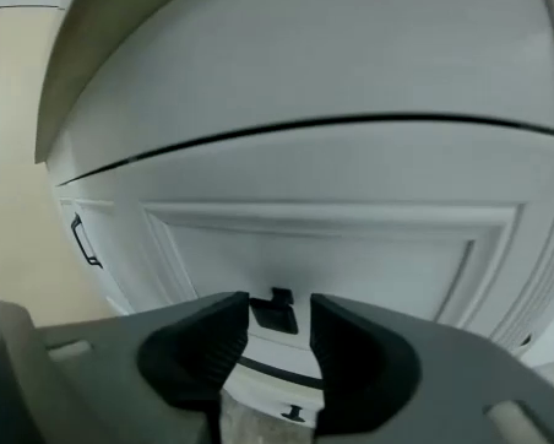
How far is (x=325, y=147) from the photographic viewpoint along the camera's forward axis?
0.060 meters

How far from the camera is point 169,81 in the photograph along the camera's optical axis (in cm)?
6.6

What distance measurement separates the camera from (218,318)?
0.077 m

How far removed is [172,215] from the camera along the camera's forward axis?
0.371ft

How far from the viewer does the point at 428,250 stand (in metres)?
0.065

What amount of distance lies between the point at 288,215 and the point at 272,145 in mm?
30

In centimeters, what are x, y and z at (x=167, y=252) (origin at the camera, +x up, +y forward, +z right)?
(-2.6, 13.8, -8.8)

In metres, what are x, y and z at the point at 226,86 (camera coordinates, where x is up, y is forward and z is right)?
(0.052, 0.059, -0.020)

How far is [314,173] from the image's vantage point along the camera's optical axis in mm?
66

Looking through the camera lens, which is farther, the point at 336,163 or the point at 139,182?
the point at 139,182

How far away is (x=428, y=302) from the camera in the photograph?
0.252ft

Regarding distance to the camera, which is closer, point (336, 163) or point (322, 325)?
point (336, 163)

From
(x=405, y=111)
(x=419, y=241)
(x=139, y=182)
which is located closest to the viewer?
(x=405, y=111)

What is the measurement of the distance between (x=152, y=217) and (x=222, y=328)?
96 mm

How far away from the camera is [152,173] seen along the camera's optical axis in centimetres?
10.3

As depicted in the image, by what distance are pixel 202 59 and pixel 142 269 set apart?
0.682 ft

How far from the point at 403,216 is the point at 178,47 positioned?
11.9 centimetres

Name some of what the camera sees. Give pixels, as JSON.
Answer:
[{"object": "cabinet door", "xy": [349, 259]}]
